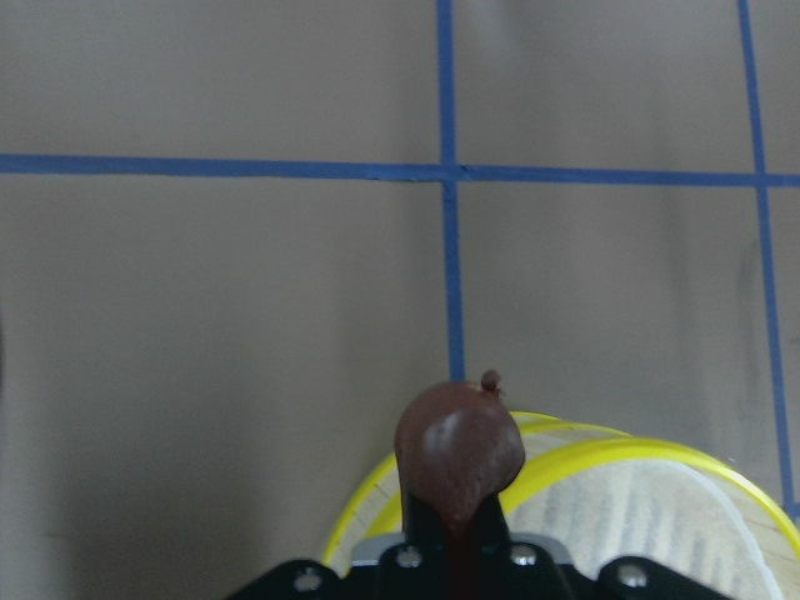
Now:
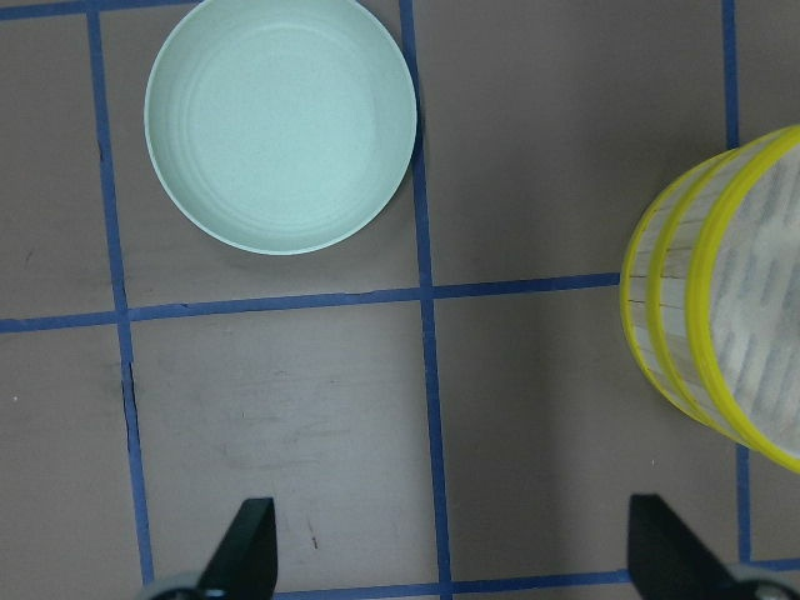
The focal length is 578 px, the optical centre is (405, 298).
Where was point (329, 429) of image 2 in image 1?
out of view
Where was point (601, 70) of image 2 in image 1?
[286, 305]
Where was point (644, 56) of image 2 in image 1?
[345, 288]
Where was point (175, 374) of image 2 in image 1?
out of view
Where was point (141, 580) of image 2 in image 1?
out of view
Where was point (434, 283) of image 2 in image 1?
out of view
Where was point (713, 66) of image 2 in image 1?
[433, 304]
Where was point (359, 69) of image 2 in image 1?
out of view
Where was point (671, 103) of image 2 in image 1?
[381, 350]
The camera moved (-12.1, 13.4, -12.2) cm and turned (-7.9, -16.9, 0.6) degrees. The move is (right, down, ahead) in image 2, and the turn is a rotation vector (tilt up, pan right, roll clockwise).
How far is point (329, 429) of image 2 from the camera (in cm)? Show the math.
Match in image 1: out of view, so can't triangulate
Estimated depth ≈ 46.2 cm
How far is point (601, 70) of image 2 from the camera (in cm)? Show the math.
Match in image 1: (286, 305)
Lens distortion: small
Corrected for the turn = (286, 305) rotated by (7.9, 16.9, -0.6) degrees = (458, 225)
Disparity in y = 225 - 70 = 155 px
Pixels from centre = 225 - 298 = -73 px
Depth = (focal length * move down - pixels from centre * move ahead) / disparity = (578 * 13.4 - (-73) * (-12.2)) / 155 = (7745.2 - 890.6) / 155 = 6854.6 / 155 = 44.2 cm
